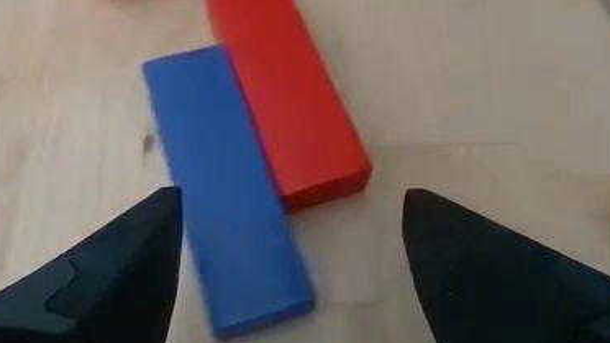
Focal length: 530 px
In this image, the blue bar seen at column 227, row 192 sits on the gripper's left.
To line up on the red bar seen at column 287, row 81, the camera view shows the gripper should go up.
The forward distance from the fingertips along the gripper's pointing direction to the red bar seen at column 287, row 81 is 1.8 inches.
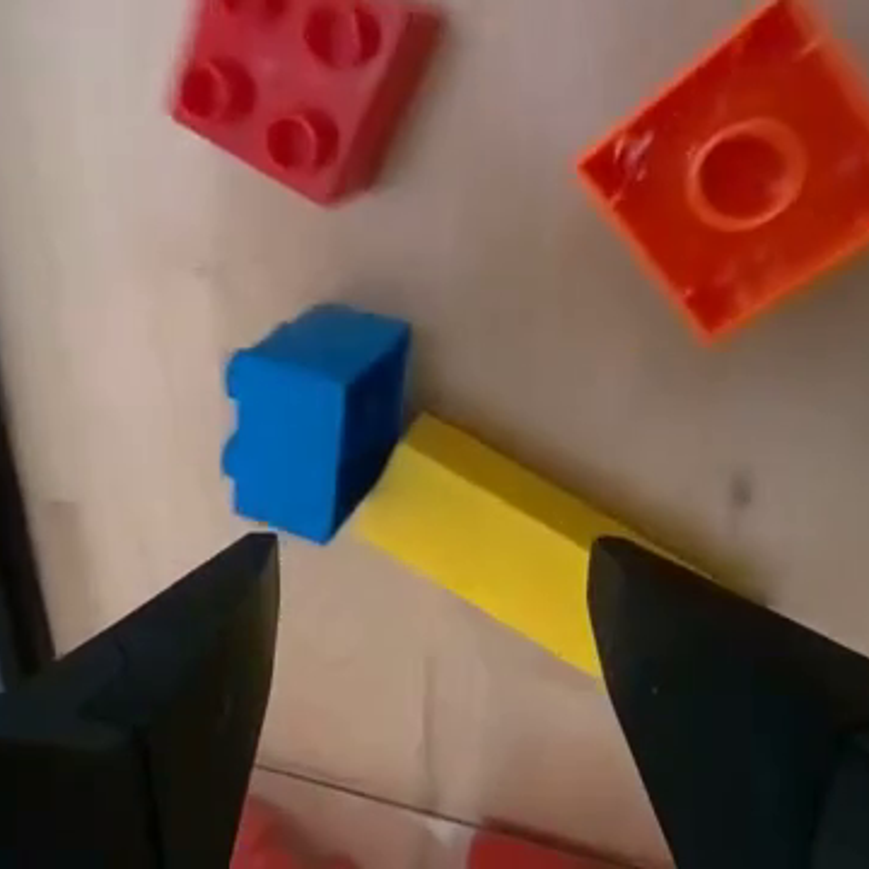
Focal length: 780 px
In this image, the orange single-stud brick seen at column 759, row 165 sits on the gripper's right.
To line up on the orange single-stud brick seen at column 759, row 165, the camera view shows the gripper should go up.
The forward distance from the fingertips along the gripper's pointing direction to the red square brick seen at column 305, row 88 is 1.2 inches.
